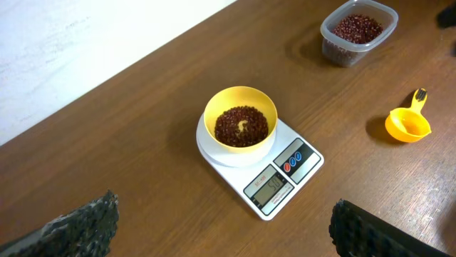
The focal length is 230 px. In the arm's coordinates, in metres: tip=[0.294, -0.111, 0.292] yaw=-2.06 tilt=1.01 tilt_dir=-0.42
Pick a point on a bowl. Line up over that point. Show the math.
Bowl: at (241, 96)
Where the gripper would land: (247, 253)
Gap right in the image ≈ -0.001 m
Gap up in the image ≈ 0.247 m
Image right, in the arm's axes = (cos(yaw), sin(yaw)) = (cos(-2.06), sin(-2.06)) = (-0.470, -0.883)
Image up, in the arm's axes = (-sin(yaw), cos(yaw)) = (0.883, -0.470)
Move = gap right × image right + gap up × image up = -0.001 × (-0.470, -0.883) + 0.247 × (0.883, -0.470) = (0.219, -0.115) m
Target = tip + move = (0.294, -0.111) + (0.219, -0.115) = (0.513, -0.226) m
Distance to move = √(0.219² + (-0.115)²) = 0.247 m
Lined up before the move (within 0.02 m)? 0.247 ≥ 0.02, so no
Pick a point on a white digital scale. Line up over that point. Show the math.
White digital scale: at (266, 174)
Where the gripper would land: (247, 253)
Gap right in the image ≈ 0.036 m
Gap up in the image ≈ 0.118 m
Image right, in the arm's axes = (cos(yaw), sin(yaw)) = (cos(-2.06), sin(-2.06)) = (-0.470, -0.883)
Image up, in the arm's axes = (-sin(yaw), cos(yaw)) = (0.883, -0.470)
Move = gap right × image right + gap up × image up = 0.036 × (-0.470, -0.883) + 0.118 × (0.883, -0.470) = (0.087, -0.087) m
Target = tip + move = (0.294, -0.111) + (0.087, -0.087) = (0.381, -0.198) m
Distance to move = √(0.087² + (-0.087)²) = 0.123 m
Lined up before the move (within 0.02 m)? 0.123 ≥ 0.02, so no
